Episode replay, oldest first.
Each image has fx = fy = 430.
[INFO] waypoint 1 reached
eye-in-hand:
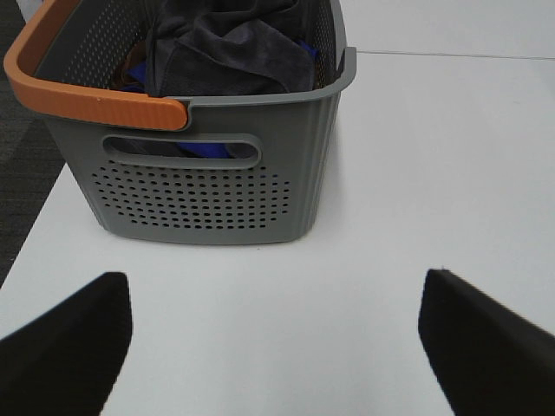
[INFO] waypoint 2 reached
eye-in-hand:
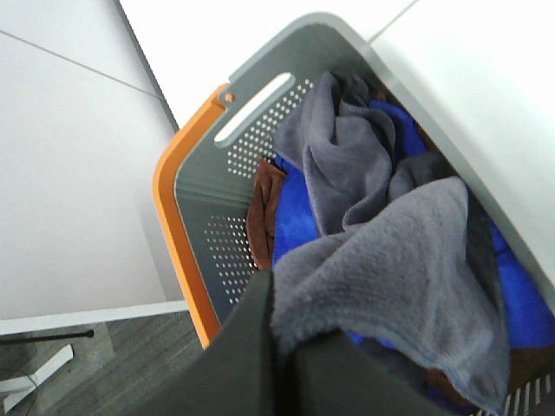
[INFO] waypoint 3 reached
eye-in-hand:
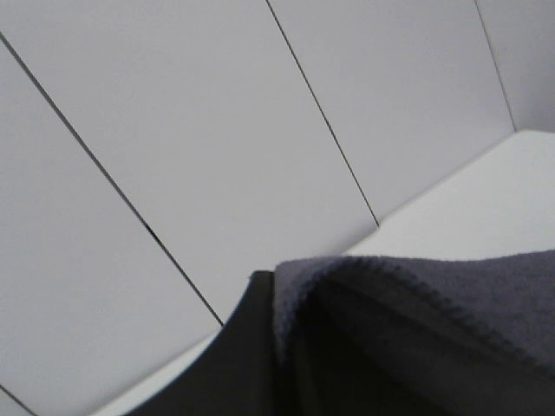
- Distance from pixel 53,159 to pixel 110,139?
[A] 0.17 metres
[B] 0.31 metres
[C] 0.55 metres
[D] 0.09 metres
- D
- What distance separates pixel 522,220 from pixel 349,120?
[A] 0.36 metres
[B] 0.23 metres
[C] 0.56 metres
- A
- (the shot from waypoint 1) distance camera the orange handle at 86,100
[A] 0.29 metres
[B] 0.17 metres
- A
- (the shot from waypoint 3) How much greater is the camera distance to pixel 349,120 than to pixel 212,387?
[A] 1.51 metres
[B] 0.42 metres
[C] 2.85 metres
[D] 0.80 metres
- D
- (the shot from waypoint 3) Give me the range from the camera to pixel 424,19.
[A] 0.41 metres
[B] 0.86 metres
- B
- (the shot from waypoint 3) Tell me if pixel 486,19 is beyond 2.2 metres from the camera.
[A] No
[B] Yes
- A
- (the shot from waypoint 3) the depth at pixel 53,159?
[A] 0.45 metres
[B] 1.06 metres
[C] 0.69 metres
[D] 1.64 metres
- C
